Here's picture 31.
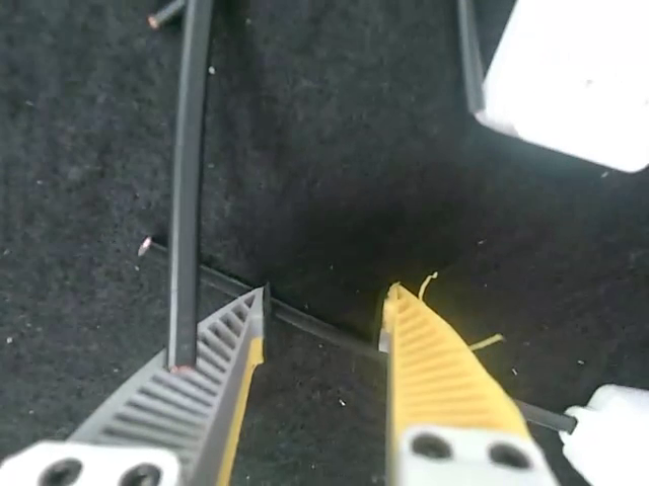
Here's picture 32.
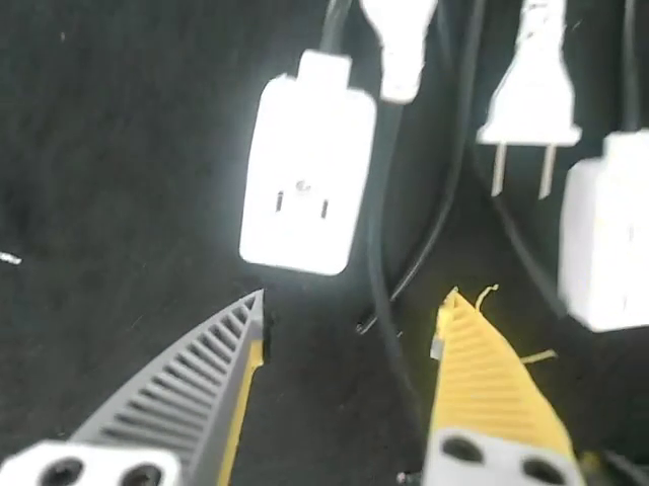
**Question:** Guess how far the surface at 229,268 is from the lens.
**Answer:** 144 mm

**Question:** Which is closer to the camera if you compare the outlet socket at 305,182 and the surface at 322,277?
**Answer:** the outlet socket at 305,182

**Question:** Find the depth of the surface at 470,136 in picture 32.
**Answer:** 128 mm

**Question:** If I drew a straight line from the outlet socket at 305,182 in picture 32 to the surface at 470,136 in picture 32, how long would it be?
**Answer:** 51 mm

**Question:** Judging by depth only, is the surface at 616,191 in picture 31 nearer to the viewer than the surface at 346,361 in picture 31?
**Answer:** yes

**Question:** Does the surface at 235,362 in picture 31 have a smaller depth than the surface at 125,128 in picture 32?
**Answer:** yes

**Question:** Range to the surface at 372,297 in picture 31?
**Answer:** 119 mm

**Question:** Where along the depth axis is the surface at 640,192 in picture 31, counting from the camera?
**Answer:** 107 mm

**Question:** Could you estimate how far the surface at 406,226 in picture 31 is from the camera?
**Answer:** 109 mm

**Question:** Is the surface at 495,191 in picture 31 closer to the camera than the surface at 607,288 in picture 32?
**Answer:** yes

